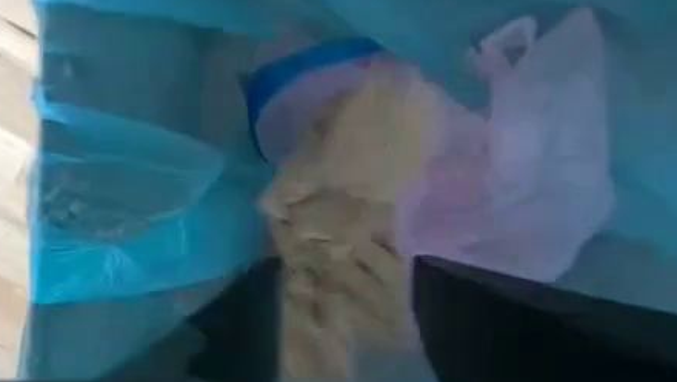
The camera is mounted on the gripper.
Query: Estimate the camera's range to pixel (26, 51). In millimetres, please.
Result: about 281 millimetres
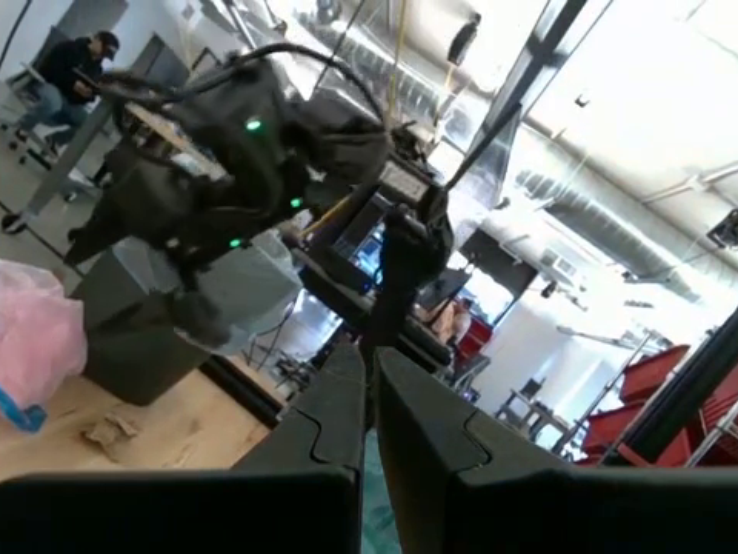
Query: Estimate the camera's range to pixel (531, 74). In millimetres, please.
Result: about 2123 millimetres
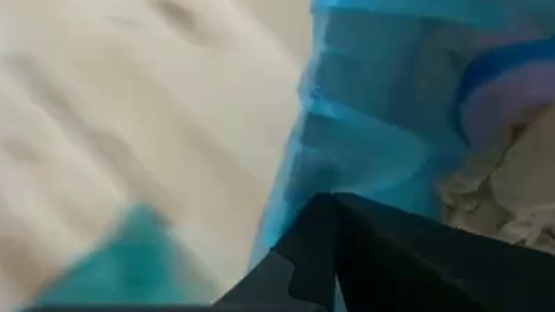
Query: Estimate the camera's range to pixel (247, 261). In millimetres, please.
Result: about 369 millimetres
